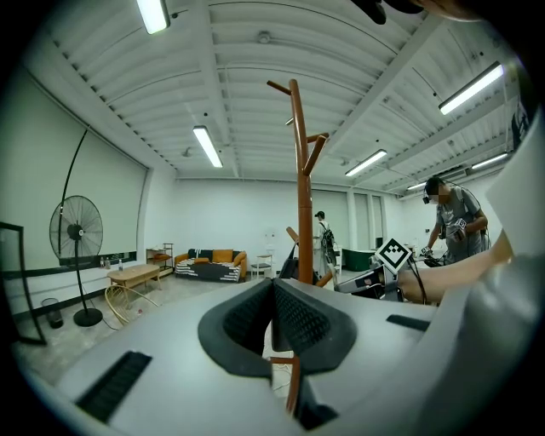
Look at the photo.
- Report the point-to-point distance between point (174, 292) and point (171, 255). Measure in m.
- ~1.81 m
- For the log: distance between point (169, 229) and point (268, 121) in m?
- ~4.72 m
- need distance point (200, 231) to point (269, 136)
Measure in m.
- ~3.72 m
